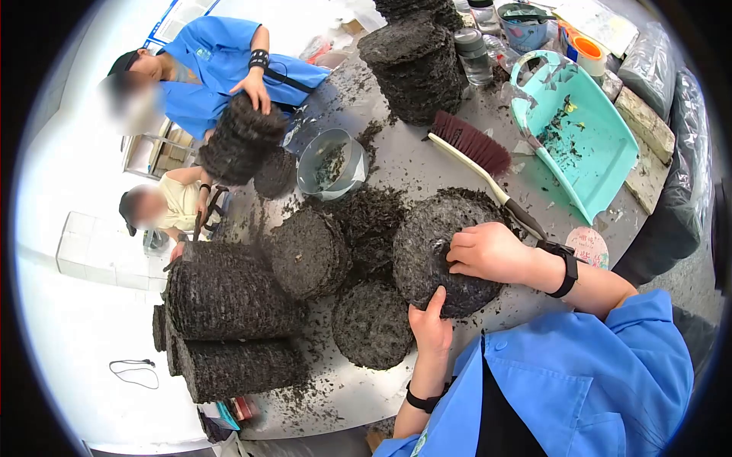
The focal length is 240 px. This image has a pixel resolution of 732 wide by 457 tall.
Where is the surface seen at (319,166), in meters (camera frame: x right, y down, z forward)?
(-0.179, -0.230, 0.734)

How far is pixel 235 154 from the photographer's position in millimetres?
589

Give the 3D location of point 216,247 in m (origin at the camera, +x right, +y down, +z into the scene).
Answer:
(-0.517, 0.038, 0.649)

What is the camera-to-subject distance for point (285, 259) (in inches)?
21.67

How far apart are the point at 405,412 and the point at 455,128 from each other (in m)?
0.585

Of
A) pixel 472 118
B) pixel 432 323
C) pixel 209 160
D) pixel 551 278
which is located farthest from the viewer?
pixel 209 160

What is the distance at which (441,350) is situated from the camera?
12.61 inches

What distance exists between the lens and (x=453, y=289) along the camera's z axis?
346 millimetres

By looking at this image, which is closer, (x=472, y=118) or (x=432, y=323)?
(x=432, y=323)

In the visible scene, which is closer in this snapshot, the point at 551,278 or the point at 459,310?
the point at 551,278

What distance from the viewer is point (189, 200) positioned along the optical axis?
984 millimetres

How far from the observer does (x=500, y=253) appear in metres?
0.270

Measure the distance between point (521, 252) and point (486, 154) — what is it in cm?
25.2

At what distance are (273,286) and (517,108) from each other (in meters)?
0.707

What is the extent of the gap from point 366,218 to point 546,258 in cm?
40.1

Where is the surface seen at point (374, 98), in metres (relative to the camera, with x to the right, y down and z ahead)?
(0.001, -0.460, 0.688)

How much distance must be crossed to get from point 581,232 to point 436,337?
1.180 feet

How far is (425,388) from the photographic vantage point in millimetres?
315

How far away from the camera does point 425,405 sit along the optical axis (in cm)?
31.2

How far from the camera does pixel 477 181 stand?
0.472m

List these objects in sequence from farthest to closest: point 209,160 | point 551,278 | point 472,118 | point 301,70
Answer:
point 301,70 > point 209,160 > point 472,118 > point 551,278

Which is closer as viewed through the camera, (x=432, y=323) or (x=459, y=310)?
(x=432, y=323)

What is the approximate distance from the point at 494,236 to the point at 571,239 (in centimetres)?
24.1
